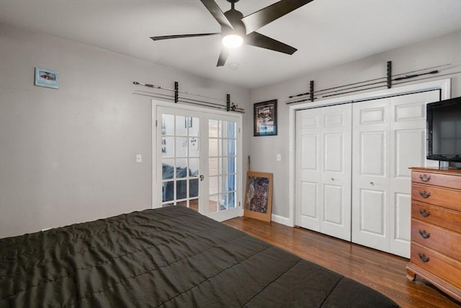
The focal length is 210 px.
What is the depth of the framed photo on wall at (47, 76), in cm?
221.5
